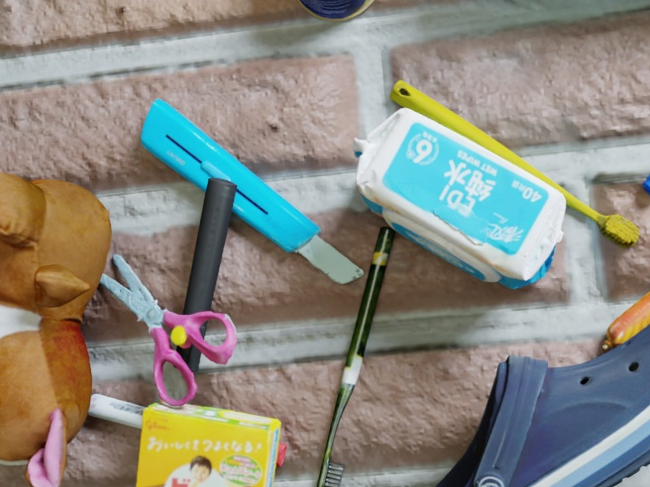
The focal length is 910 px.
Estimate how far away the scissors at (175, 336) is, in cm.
61.1
